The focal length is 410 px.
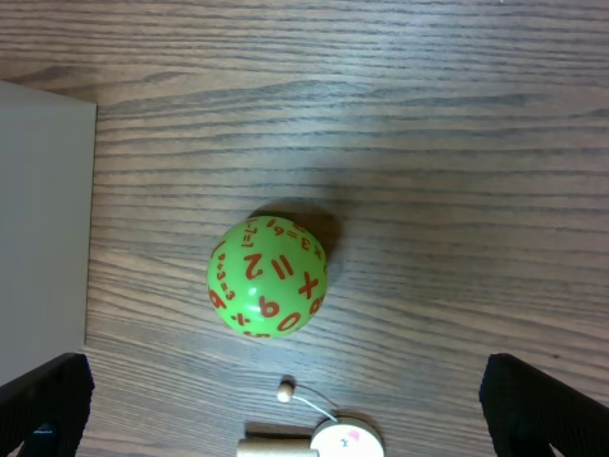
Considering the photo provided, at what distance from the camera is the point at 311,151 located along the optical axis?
0.236m

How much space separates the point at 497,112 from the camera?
0.701 feet

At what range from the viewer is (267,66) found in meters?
0.226

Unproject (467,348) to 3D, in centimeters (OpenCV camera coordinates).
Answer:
(9.9, 7.3, 25.5)

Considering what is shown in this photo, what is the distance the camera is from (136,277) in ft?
0.925

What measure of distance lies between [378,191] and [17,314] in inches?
8.70

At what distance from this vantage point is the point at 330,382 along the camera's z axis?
0.918 feet

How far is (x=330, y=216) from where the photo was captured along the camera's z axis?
0.803 feet

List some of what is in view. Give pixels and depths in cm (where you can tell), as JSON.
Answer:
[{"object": "green numbered ball", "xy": [267, 276], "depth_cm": 19.4}, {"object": "small drum rattle", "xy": [325, 441]}]

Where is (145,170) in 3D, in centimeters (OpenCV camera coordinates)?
(-10.1, -3.7, 25.6)

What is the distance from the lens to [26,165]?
20.7cm

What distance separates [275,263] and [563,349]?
0.586 feet

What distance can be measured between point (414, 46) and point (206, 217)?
153 mm

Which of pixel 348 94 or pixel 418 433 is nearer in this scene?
pixel 348 94

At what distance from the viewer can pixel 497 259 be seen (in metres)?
0.236

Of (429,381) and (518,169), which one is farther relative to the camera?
(429,381)

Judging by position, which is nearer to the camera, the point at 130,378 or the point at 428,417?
the point at 428,417

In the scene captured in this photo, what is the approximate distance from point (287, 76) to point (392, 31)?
0.059 m
